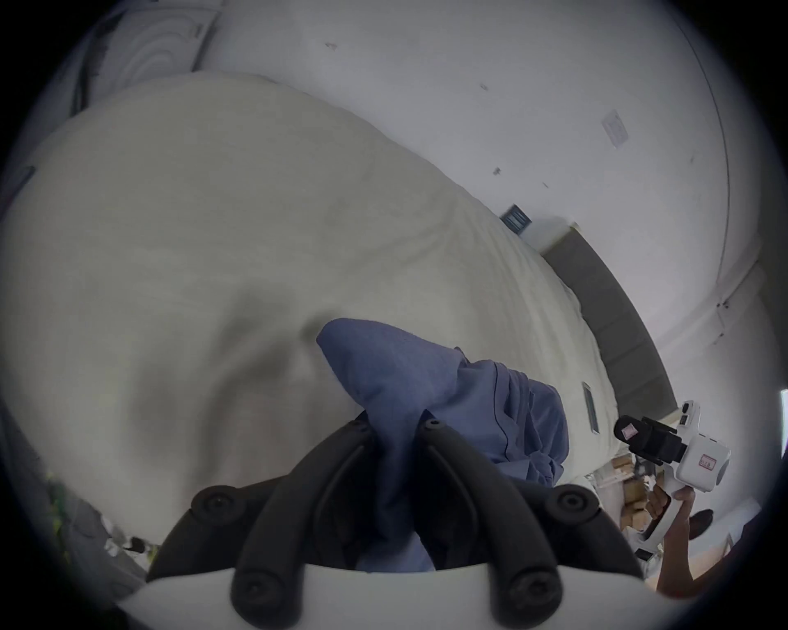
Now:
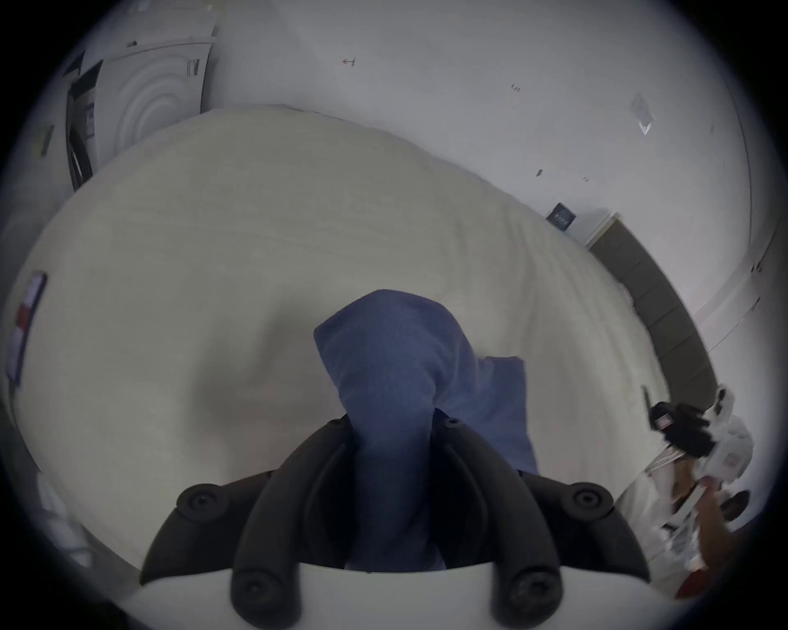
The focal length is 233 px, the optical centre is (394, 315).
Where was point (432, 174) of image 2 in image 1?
[374, 144]
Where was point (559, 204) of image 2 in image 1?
[514, 206]
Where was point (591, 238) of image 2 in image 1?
[544, 244]
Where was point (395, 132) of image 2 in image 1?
[360, 116]
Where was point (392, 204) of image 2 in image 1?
[313, 146]
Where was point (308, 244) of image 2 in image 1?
[221, 152]
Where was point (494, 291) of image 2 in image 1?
[389, 218]
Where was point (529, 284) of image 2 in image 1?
[442, 233]
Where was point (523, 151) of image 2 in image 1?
[482, 149]
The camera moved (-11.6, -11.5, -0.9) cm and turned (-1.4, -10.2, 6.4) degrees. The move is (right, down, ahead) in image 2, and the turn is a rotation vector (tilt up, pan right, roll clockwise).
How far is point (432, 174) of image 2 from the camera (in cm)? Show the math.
Same point in image 1: (374, 144)
Lens distortion: too large to triangulate
Depth by eye ~ 55.0 cm
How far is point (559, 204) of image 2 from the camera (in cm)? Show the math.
Same point in image 1: (514, 206)
Lens distortion: too large to triangulate
Depth by eye ~ 97.9 cm
